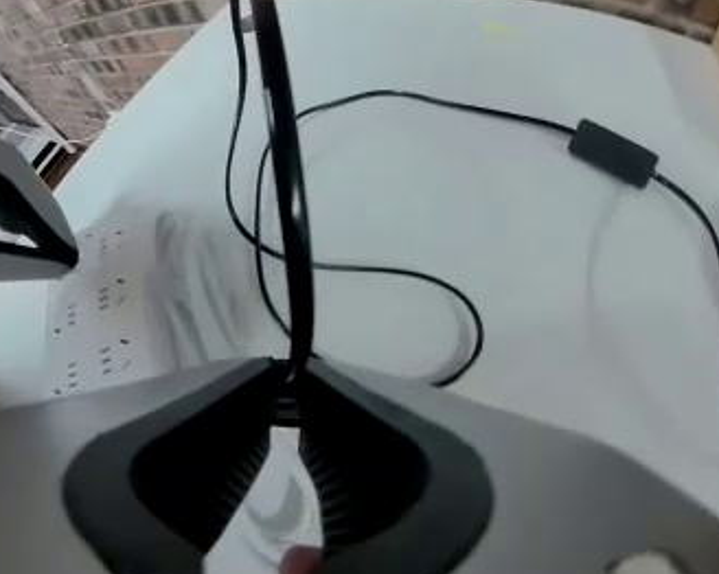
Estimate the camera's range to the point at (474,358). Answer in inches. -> The depth is 7.0 in.
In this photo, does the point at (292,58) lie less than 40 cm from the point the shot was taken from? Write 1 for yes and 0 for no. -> 1
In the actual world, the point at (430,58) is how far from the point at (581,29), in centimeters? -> approx 18.0 cm
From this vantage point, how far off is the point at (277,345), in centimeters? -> 18.8 cm from the camera.
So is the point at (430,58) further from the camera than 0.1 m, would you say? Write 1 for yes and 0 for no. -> 1
